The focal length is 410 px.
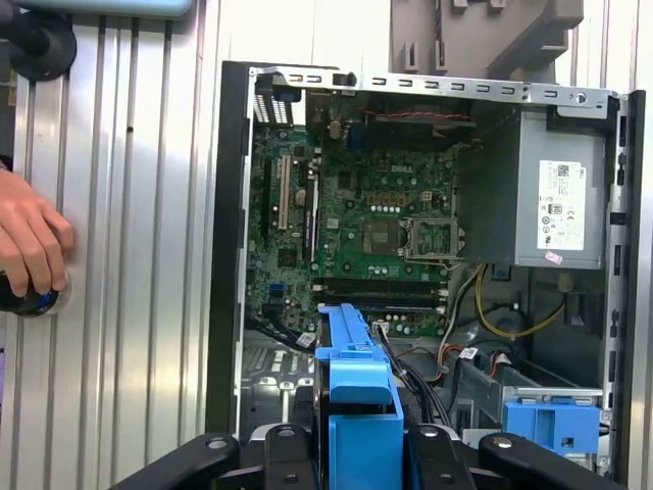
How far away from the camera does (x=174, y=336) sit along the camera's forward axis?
1.623ft

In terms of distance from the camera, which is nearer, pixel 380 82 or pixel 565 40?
pixel 380 82

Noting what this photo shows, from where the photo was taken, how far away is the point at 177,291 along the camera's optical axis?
49.5cm

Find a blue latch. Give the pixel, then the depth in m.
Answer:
(551,423), 0.342 m

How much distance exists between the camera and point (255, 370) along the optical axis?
0.375m

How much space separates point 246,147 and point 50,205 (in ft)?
0.986

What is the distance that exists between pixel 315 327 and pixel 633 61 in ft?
1.757

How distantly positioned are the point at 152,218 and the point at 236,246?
22.3 cm

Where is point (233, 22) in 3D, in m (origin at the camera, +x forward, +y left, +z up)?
(0.502, 0.115, 0.285)

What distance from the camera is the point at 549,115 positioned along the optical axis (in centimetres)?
35.0

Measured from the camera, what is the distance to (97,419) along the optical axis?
1.604 feet

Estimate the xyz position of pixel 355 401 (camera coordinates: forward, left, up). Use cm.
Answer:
(11.8, -0.9, -4.4)

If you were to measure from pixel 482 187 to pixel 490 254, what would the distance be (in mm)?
76

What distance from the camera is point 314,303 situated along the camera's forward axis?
48.1 centimetres

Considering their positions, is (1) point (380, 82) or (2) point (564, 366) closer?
(1) point (380, 82)

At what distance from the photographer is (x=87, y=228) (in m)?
0.491

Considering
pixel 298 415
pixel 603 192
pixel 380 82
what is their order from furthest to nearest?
pixel 603 192, pixel 380 82, pixel 298 415

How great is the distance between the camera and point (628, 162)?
34.6cm
